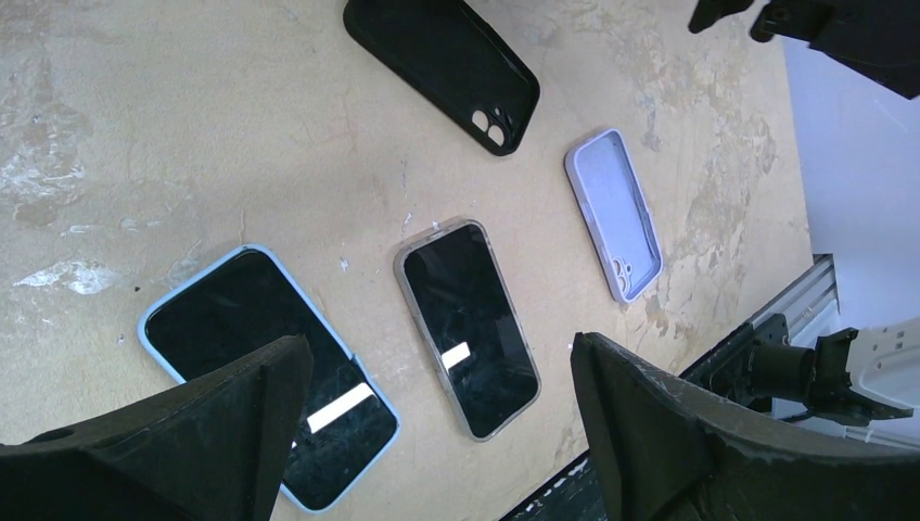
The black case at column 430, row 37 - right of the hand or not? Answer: no
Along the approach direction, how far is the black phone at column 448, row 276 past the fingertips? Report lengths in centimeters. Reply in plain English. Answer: The forward distance from the fingertips along the gripper's axis to the black phone at column 448, row 276 is 12.9 cm.
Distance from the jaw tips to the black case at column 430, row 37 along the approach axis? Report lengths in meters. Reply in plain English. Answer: The black case at column 430, row 37 lies ahead of the gripper tips, along the gripper axis, by 0.249 m.
